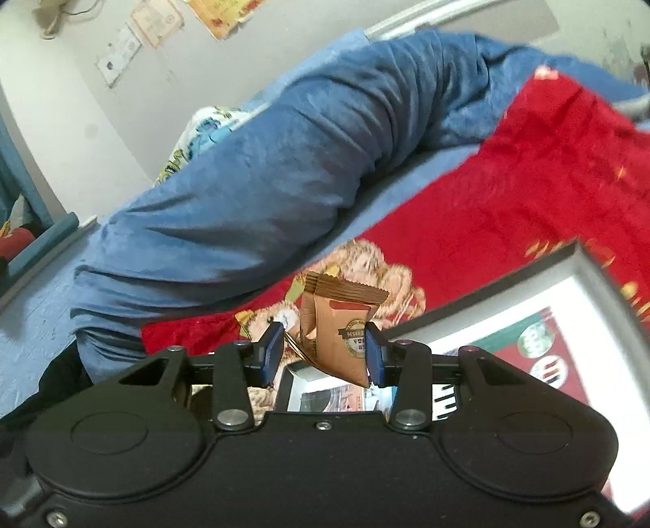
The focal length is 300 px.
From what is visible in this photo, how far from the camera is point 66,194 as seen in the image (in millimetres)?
830

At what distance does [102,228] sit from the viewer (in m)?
0.65

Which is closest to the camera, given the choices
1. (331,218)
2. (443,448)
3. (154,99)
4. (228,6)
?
(443,448)

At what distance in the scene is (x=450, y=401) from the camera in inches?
8.09

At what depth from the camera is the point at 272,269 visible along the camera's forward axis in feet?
1.93

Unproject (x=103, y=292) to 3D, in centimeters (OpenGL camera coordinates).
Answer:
(-46.1, -7.6, -51.0)

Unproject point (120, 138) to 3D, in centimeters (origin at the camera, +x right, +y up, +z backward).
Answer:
(-98.1, 56.7, -113.4)

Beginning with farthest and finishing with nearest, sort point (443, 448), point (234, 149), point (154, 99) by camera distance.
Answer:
1. point (154, 99)
2. point (234, 149)
3. point (443, 448)

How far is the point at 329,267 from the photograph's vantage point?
49.5 cm

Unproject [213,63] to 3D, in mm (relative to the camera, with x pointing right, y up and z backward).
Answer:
(-419, 733, -925)

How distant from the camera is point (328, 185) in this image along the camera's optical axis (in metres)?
0.54

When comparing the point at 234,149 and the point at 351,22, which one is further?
the point at 351,22

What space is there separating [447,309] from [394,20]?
3.215 feet

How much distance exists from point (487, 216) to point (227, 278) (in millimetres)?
455

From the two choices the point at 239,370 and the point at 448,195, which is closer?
the point at 239,370

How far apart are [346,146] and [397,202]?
143 millimetres

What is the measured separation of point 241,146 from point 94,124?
1.14 m

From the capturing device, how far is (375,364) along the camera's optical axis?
3.85 inches

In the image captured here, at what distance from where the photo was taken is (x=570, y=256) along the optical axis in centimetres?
19.6

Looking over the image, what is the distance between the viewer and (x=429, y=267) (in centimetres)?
35.7

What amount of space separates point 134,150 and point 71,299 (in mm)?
936

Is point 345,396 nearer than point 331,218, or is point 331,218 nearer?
point 345,396

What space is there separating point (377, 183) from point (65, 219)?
3.332 ft
